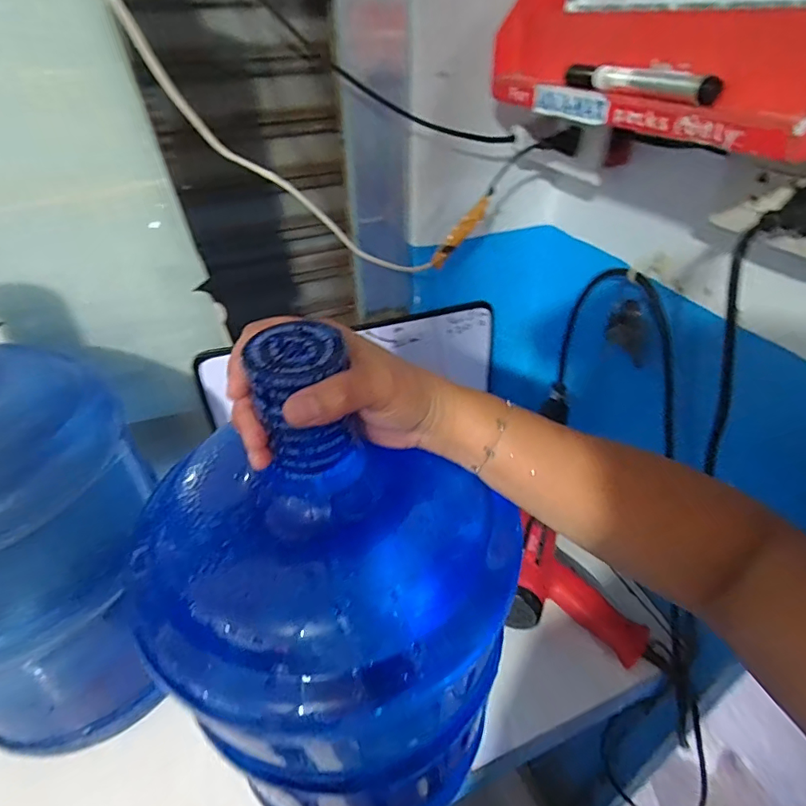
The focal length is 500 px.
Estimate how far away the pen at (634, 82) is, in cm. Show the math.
Opposite edges: (566, 71), (721, 92)
True span across the line of sight ≈ 10.9 cm
Span in pixels = √((721 − 566)² + (92 − 71)²) = 156 px
Depth = focal length × true span / span in pixels = 500 × 10.9 / 156 = 34.9 cm
